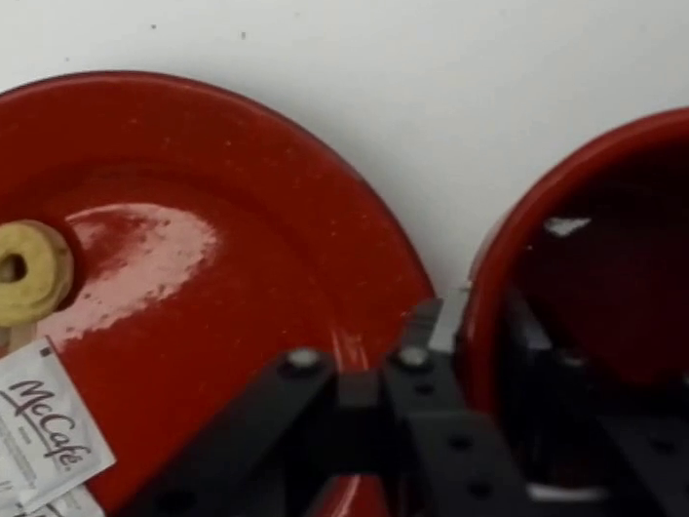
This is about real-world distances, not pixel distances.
**Question:** Quick check: how far is point (483, 320) from point (46, 507)? Reply in plain English.
**Answer:** It comes to 24.6 centimeters.

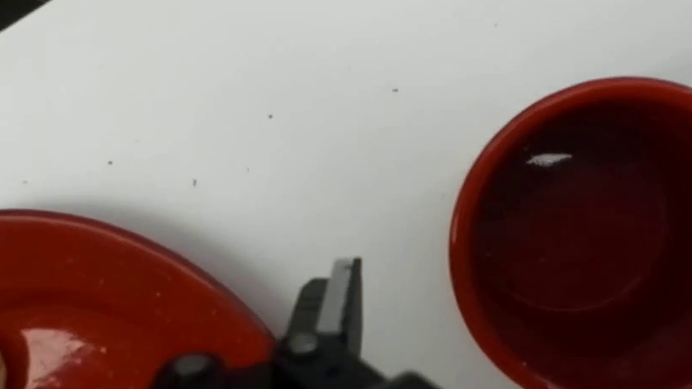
**Question:** Quick check: how far is point (41, 19) from the orange plate seen at (107, 291)? Reply in plain English.
**Answer:** It comes to 11.6 centimeters.

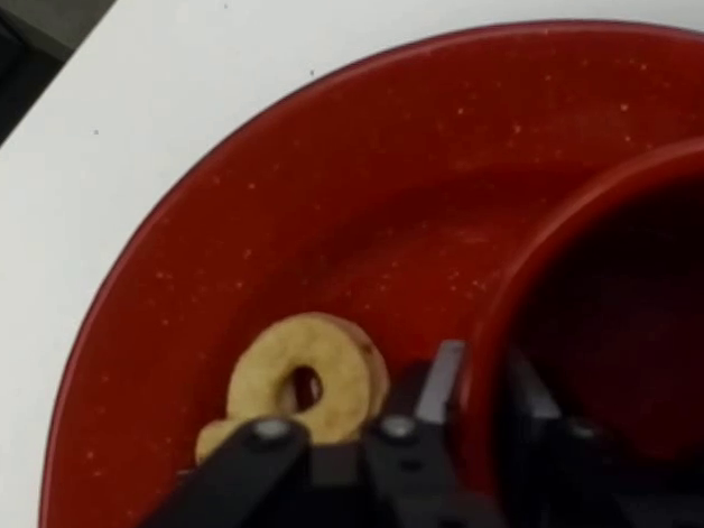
**Question:** Quick check: how far is the plate seen at (156, 317) from point (8, 266)? Reply in plain English.
**Answer:** It comes to 6.1 centimeters.

